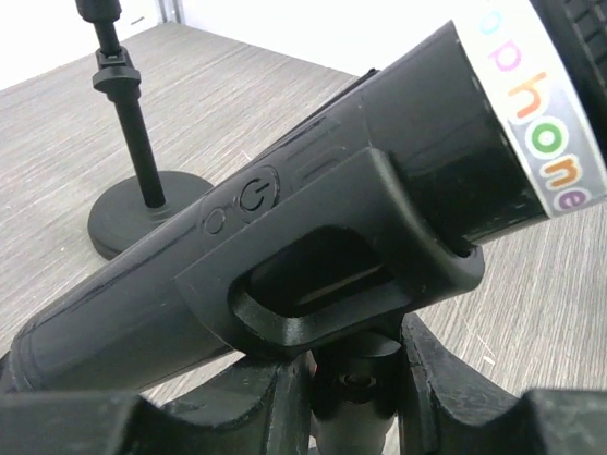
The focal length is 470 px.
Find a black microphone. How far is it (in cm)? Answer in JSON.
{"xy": [562, 103], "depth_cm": 6.0}
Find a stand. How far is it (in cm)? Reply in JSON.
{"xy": [125, 217], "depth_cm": 38.1}
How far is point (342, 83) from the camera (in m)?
0.613
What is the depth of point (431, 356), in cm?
10.2
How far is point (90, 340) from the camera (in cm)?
10.3
